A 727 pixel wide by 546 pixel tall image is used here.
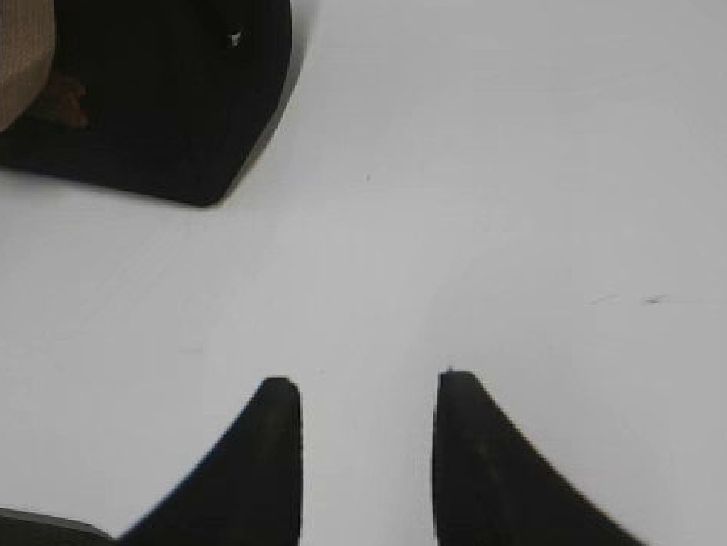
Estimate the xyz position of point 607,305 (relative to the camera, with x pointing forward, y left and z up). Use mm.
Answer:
(326, -106, -14)

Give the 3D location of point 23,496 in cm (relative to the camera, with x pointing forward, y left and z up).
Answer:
(29.1, 12.9, -8.5)

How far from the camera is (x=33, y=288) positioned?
0.34 meters

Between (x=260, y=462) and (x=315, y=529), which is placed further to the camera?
(x=315, y=529)

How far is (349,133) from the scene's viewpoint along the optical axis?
0.38m

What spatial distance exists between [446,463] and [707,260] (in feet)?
0.90

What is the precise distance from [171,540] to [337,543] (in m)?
0.22

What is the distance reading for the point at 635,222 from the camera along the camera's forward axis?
1.145ft

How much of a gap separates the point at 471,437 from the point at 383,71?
337mm

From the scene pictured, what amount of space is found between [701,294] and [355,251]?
0.502 ft

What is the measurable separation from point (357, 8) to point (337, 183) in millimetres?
129

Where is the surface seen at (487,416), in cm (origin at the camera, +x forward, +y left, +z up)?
(10.3, -1.7, -2.0)

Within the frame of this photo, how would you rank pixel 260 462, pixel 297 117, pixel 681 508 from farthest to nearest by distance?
pixel 297 117 > pixel 681 508 > pixel 260 462

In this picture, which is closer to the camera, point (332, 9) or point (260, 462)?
point (260, 462)

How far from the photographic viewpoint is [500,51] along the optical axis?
41.1 cm

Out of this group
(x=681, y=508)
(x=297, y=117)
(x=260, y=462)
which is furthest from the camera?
(x=297, y=117)

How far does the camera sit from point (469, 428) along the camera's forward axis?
0.10 m

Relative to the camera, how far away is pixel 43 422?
305 mm

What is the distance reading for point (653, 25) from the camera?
42.1cm

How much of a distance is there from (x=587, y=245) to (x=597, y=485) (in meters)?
0.11

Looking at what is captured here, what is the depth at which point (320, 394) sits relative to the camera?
0.31 metres

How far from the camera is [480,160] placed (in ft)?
1.21

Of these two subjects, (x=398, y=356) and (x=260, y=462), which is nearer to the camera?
(x=260, y=462)
